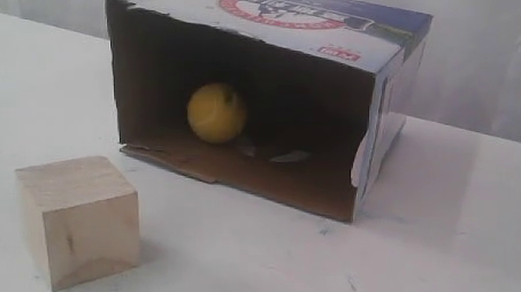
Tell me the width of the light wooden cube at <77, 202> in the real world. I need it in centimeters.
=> Around 8.0 cm
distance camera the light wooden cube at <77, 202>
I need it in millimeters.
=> Around 354 mm
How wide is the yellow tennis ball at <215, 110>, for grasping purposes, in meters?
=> Around 0.055 m
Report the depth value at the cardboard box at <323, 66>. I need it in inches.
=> Around 17.3 in
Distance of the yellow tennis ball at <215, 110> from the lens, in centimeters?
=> Around 53.4 cm
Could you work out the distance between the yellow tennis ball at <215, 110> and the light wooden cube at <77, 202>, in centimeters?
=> Around 21.5 cm
